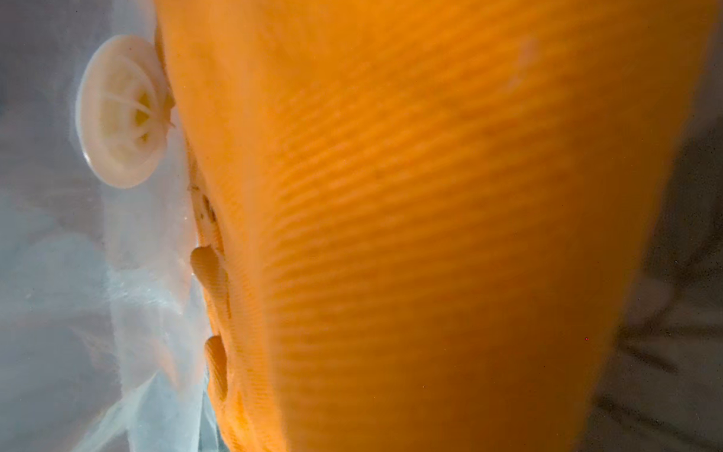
Prompt: Check whether the distance from the camera to pixel (300, 28) exceeds 100mm. Reply YES or NO.
Response: NO.

Prompt: Please report the distance between the lens and the valve near (121, 110). (Unit: mm) Answer in a sentence.
Response: The estimated depth of the valve near (121, 110) from the camera is 141mm.

Prompt: What's the range from the camera to pixel (255, 13) in mm? Answer in a sentence.
Response: The distance from the camera to pixel (255, 13) is 66mm.

Prompt: camera to pixel (251, 29) distance pls
(Unit: mm) Answer in a sentence.
Response: Pixel (251, 29) is at a depth of 68mm.

Prompt: Tell me which of pixel (655, 345) and pixel (152, 155) is more distant from the lens. Answer in a sentence.
Response: Looking at pixel (655, 345) and pixel (152, 155), the one further back is pixel (152, 155).

Prompt: dist the valve near (121, 110) to pixel (251, 29) in mm? Answer in a sentence.
Response: Going straight from the valve near (121, 110) to pixel (251, 29) covers 98mm.

Prompt: is the camera less than 30mm away from pixel (470, 446)
Reply YES or NO.
Response: NO.

Prompt: please estimate depth for pixel (125, 110)
(Unit: mm) Answer in a sentence.
Response: The camera sees pixel (125, 110) at a depth of 142mm.

